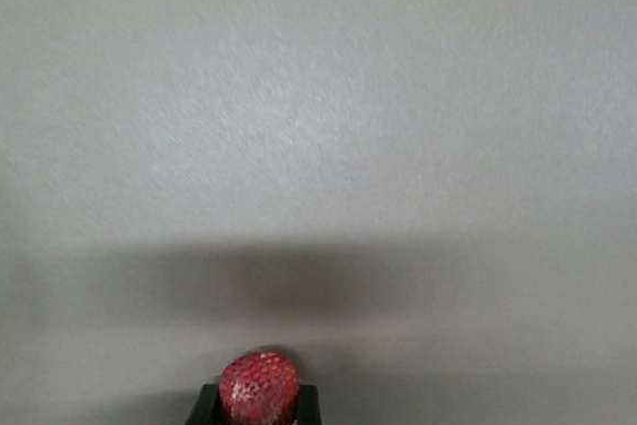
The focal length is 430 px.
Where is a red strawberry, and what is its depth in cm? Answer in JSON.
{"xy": [260, 383], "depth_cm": 14.8}
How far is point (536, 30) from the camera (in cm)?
15.5
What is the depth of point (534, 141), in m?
0.159
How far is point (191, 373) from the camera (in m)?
0.167
